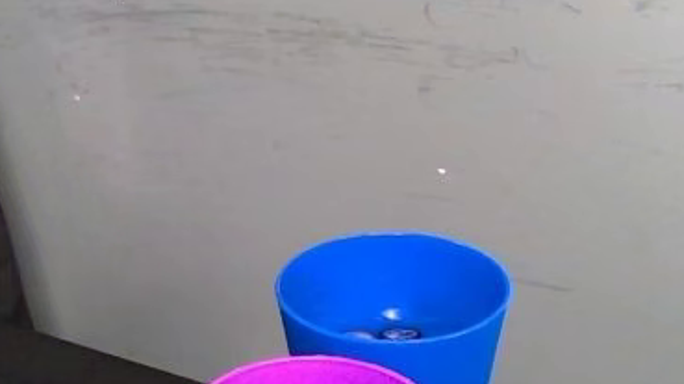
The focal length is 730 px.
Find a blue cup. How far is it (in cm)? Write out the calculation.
Location: (412, 303)
Edges: (305, 253), (492, 366)
Span in pixels = sqrt((492 - 305)^2 + (366 - 253)^2) = 218 px
Real span: about 6.3 cm
Distance = focal length * real span / span in pixels = 730 * 6.3 / 218 = 21.1 cm
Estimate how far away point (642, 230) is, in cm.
53.4
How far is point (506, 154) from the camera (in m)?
0.56
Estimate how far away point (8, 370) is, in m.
0.47
